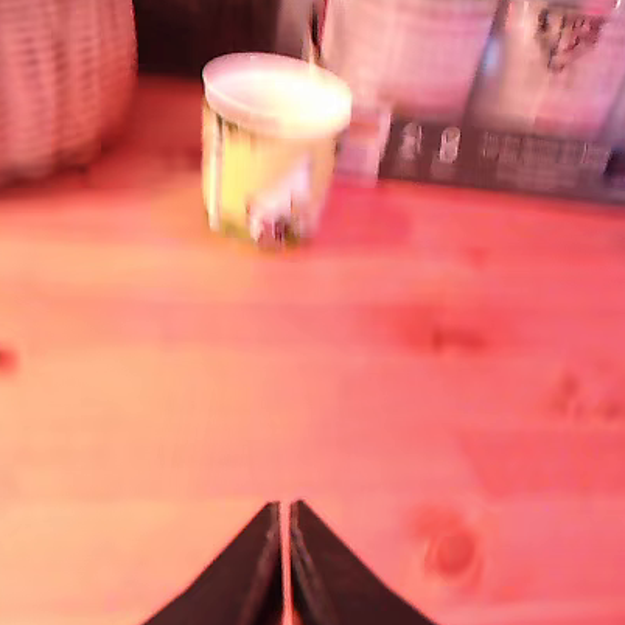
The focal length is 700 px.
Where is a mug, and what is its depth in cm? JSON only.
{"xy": [271, 148], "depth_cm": 36.3}
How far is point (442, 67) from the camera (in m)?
0.443
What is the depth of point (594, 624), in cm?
26.3
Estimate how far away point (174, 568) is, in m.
0.257
